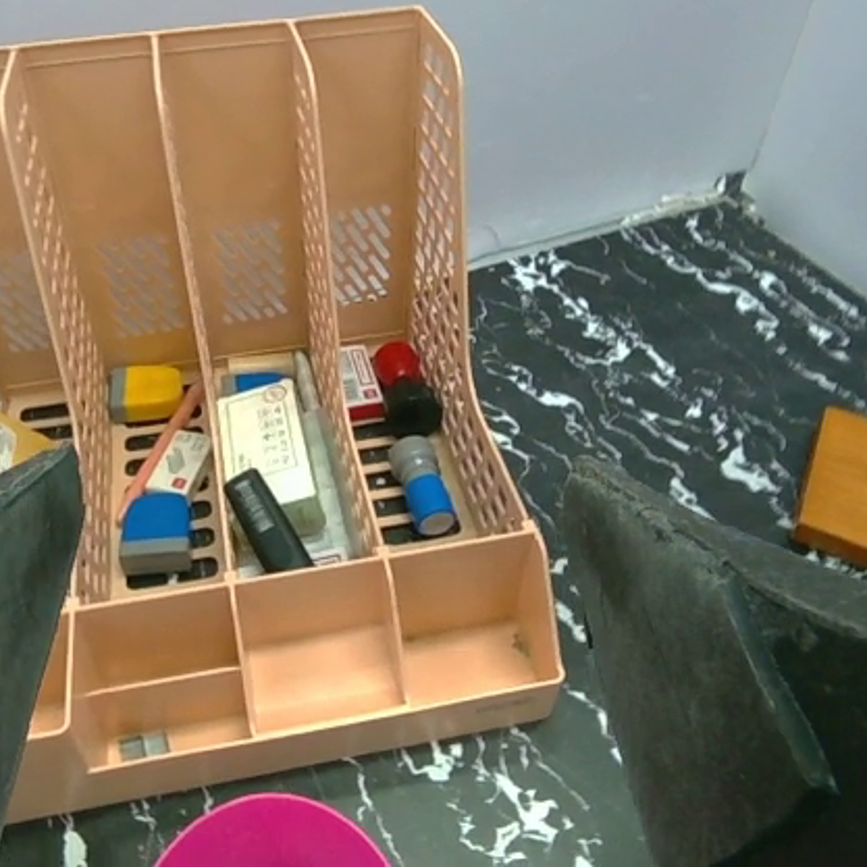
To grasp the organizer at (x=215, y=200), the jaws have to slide left.
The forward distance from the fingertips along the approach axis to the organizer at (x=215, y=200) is 36 centimetres.
